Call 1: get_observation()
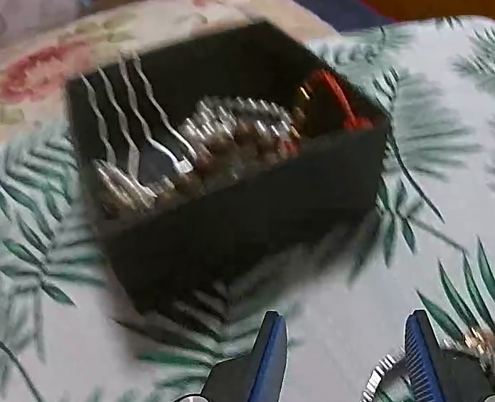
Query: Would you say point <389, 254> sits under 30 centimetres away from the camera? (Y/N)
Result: Y
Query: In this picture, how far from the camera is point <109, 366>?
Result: Approx. 16.9 centimetres
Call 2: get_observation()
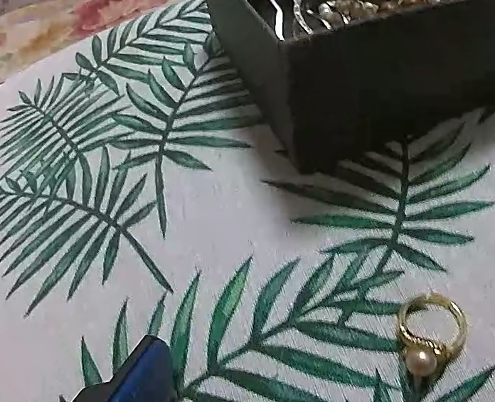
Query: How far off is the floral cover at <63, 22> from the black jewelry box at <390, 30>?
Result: Approx. 115.3 centimetres
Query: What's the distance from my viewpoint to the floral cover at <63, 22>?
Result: Approx. 103.8 centimetres
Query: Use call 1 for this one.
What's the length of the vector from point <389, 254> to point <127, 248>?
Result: Approx. 11.6 centimetres
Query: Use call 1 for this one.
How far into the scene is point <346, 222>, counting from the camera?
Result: Approx. 20.9 centimetres
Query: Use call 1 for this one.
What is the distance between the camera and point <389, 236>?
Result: Approx. 20.1 centimetres
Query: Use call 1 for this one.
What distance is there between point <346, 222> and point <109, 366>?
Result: Approx. 12.9 centimetres
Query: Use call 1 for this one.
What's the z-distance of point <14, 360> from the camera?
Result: Approx. 17.3 centimetres
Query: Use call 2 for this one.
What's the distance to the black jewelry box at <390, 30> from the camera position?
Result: Approx. 11.9 centimetres
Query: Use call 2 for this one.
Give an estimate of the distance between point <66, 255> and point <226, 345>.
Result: Approx. 7.6 centimetres
